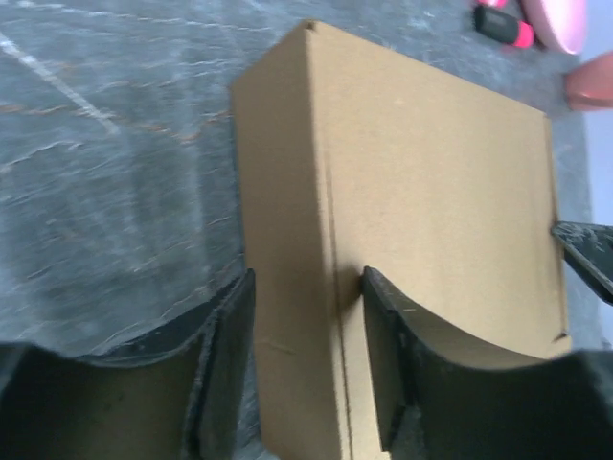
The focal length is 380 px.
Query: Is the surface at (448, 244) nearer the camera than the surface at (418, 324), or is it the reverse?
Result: surface at (418, 324)
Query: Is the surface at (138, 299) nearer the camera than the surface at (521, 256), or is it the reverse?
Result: surface at (138, 299)
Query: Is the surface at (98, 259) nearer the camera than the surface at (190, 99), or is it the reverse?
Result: surface at (98, 259)
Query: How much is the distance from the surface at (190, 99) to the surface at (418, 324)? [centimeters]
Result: 14
